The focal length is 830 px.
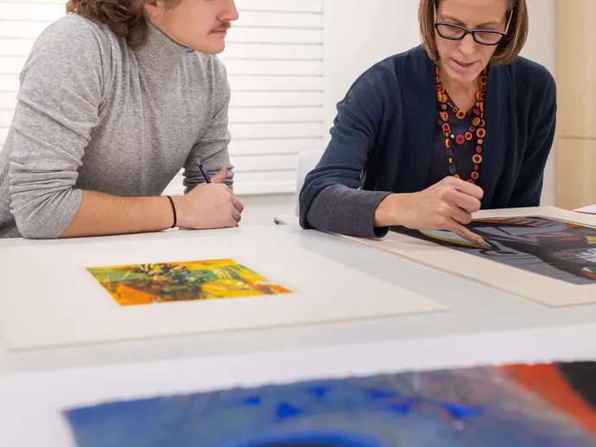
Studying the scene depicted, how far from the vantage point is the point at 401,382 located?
1.97ft

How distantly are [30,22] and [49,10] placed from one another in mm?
84

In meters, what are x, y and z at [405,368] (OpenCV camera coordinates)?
(0.08, 0.11, 0.63)

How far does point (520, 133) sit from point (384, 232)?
2.15 ft

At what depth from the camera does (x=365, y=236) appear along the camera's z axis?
1301mm

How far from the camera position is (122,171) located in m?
1.72

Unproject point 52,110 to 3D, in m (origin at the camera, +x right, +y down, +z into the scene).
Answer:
(-0.43, -0.20, 1.48)

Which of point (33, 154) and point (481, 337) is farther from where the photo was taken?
point (33, 154)

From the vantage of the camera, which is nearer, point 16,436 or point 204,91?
point 16,436

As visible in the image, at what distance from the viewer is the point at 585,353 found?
0.66m

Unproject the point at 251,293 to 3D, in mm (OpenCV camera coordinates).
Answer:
(-50, 75, 896)

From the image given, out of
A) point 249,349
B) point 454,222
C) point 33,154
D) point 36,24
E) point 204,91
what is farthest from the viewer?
point 36,24

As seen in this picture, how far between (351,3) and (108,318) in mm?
3158

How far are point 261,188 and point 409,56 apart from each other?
193 cm

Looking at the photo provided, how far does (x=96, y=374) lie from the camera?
25.1 inches

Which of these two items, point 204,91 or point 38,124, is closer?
point 38,124

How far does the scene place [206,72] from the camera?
183 cm

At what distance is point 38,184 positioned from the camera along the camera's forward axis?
1438 mm

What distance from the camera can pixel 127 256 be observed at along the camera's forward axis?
1.14 meters

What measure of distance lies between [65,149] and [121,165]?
215 millimetres

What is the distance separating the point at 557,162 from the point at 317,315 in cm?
353

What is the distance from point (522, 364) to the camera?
633 millimetres

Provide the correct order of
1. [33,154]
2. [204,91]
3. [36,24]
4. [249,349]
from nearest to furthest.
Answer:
1. [249,349]
2. [33,154]
3. [204,91]
4. [36,24]
